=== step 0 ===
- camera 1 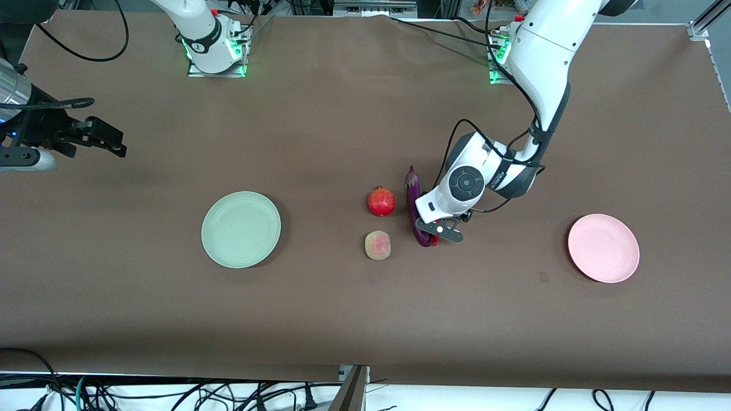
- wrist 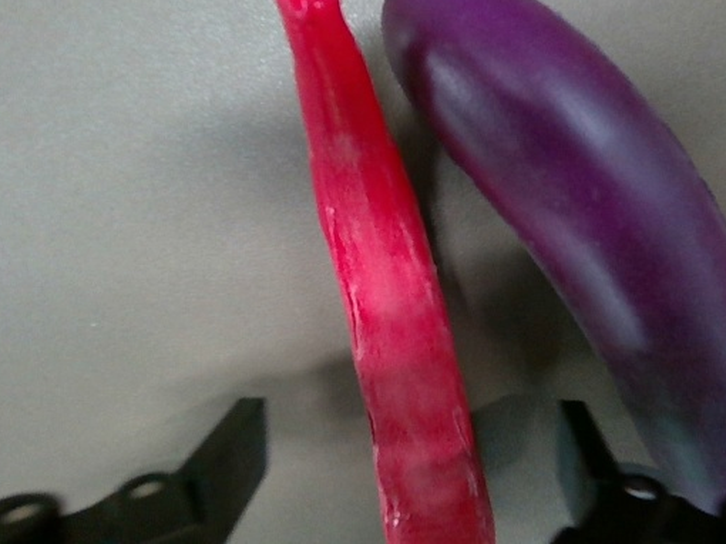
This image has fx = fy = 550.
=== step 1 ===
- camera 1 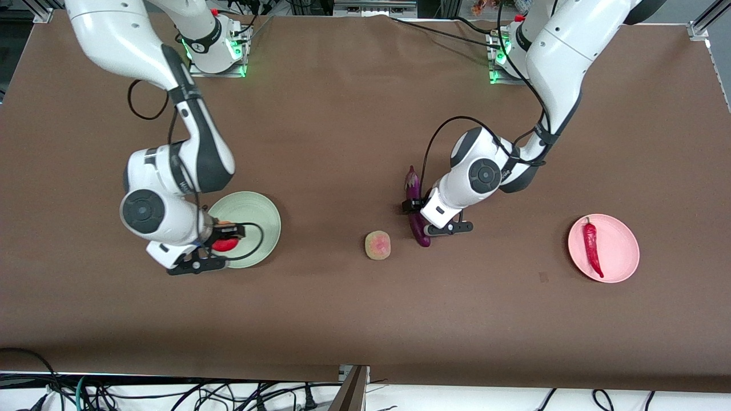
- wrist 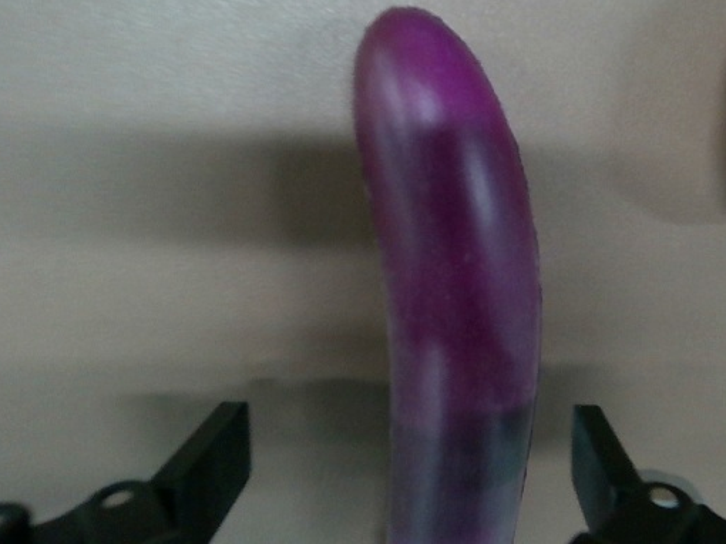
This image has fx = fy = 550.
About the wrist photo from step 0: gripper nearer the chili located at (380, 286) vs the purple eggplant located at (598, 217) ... the chili
